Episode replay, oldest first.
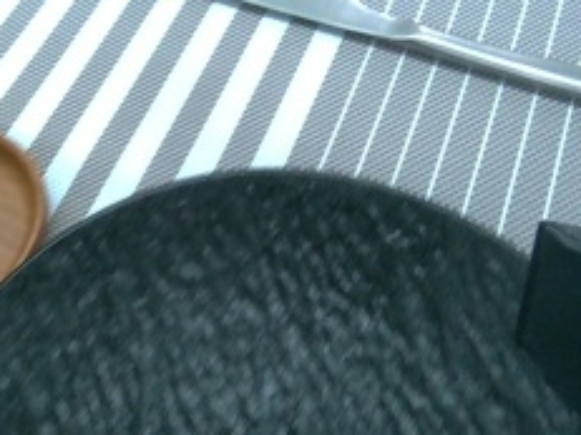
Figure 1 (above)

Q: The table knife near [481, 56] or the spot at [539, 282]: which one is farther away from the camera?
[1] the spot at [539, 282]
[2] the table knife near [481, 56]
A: 2
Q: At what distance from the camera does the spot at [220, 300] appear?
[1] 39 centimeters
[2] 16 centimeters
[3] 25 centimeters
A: 2
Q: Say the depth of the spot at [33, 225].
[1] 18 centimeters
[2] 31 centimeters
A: 1
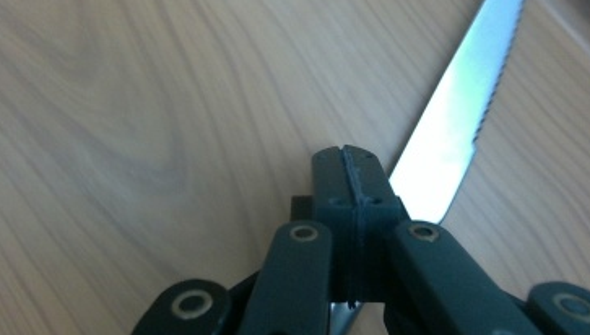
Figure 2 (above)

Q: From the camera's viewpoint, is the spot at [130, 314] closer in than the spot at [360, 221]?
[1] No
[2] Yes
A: 1
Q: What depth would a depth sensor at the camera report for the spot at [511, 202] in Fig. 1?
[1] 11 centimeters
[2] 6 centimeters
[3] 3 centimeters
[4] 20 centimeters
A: 4
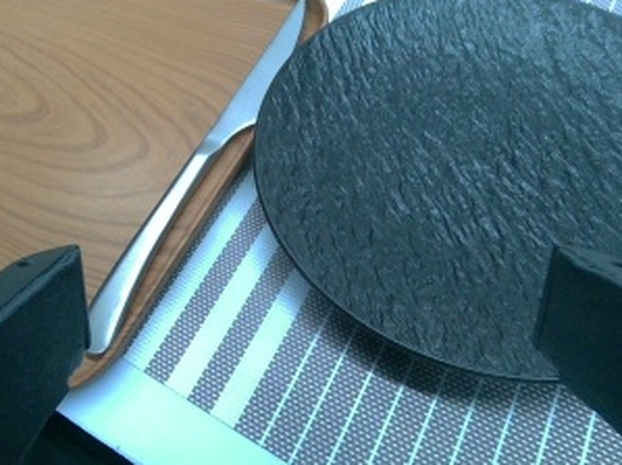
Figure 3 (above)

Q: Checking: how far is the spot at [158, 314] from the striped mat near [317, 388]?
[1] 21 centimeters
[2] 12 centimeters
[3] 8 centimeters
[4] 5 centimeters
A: 3
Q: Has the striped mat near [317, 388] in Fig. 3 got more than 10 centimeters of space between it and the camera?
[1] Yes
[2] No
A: 1
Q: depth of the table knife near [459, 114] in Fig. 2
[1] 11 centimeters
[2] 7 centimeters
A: 1
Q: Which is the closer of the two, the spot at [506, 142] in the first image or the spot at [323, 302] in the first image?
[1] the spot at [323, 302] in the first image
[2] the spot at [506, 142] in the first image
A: 1
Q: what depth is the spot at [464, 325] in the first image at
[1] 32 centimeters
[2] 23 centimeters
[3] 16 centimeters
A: 3
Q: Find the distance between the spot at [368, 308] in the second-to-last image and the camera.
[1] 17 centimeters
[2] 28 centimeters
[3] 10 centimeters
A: 3
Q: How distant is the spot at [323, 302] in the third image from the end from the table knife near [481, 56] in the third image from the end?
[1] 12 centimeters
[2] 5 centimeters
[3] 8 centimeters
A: 1
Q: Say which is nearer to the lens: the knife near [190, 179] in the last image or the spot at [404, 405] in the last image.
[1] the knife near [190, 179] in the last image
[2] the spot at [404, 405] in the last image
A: 2
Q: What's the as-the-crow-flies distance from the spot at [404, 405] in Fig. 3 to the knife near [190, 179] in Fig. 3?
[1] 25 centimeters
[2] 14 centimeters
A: 2
